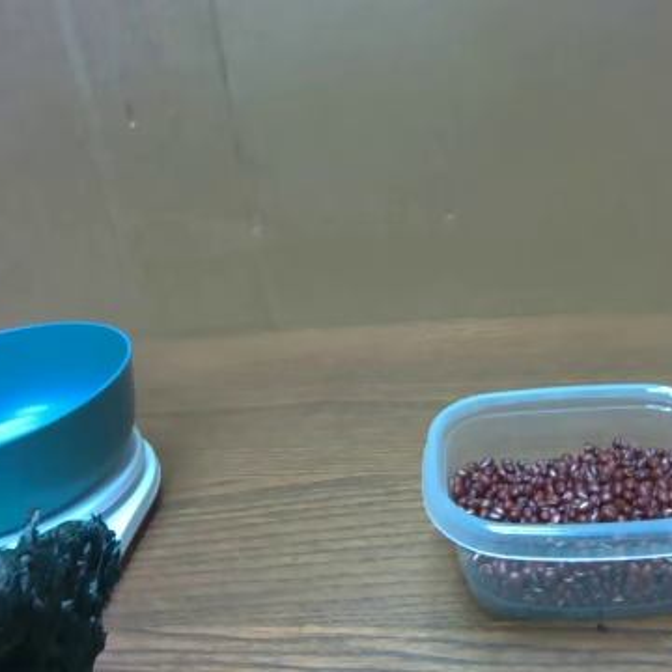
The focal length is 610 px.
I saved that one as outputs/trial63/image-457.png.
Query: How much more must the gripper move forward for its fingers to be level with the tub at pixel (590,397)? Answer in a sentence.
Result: The gripper's remaining advance to be level with the tub at pixel (590,397) is 231 millimetres.
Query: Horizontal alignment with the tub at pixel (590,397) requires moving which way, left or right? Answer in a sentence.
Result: Compared with the jaws, the tub at pixel (590,397) is off to the right.
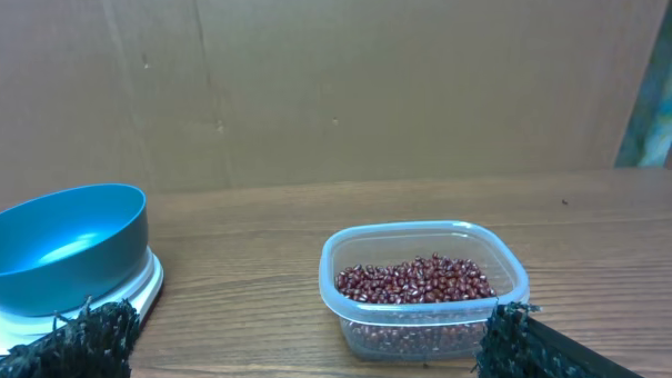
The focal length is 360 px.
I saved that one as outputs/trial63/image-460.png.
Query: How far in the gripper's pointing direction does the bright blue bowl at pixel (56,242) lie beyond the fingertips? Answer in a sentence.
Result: Looking down the gripper's axis, the fingertips are behind the bright blue bowl at pixel (56,242) by 273 millimetres.
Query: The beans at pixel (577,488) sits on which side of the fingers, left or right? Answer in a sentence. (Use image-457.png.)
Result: For alignment with the beans at pixel (577,488), the direction of travel is right.
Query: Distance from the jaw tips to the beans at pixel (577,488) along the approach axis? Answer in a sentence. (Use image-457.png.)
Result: Counting only the direction the gripper points, the beans at pixel (577,488) is ahead of the jaw tips by 182 millimetres.
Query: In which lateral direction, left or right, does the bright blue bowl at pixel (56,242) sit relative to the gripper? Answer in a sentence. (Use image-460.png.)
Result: To reach the bright blue bowl at pixel (56,242), the hand has to go left.
